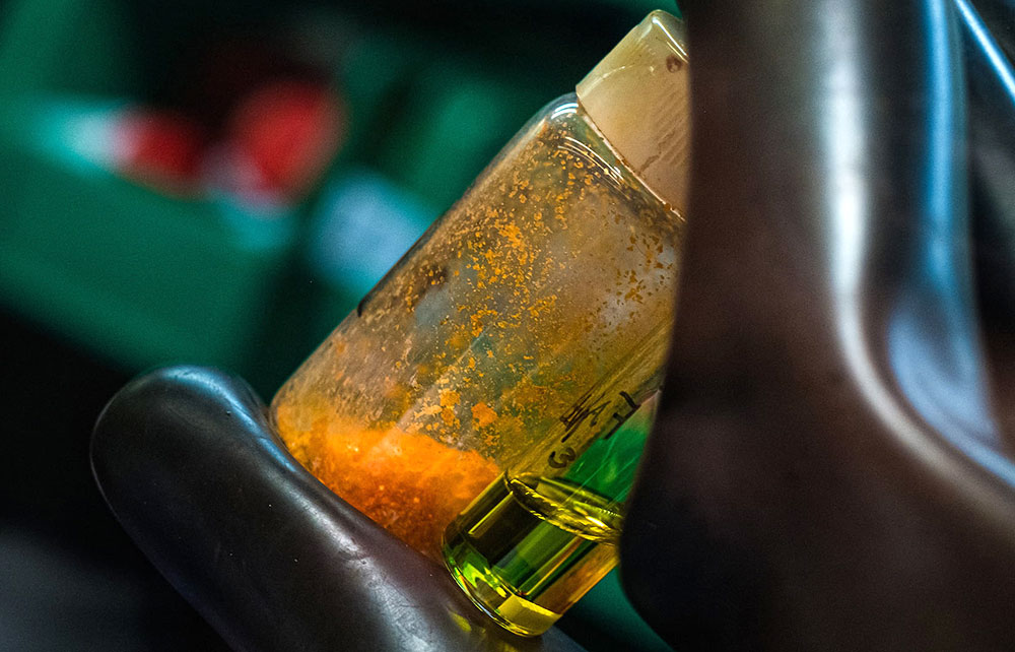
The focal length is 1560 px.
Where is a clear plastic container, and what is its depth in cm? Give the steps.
Position in the image: (516, 322)
Edge pixels: (384, 525), (678, 27)
Apparent size = √((678 - 384)² + (525 - 27)²) = 578 px
Real size ≈ 6.4 cm
Depth = focal length · real size / apparent size = 1560 · 6.4 / 578 = 17.3 cm
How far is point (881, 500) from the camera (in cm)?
12.6
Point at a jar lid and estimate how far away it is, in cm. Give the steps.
Position in the image: (647, 104)
Edge pixels: (636, 26), (659, 197)
Apparent size = √((659 - 636)² + (197 - 26)²) = 173 px
Real size ≈ 1.8 cm
Depth = focal length · real size / apparent size = 1560 · 1.8 / 173 = 16.2 cm
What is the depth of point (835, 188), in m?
0.13
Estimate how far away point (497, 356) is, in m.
0.17
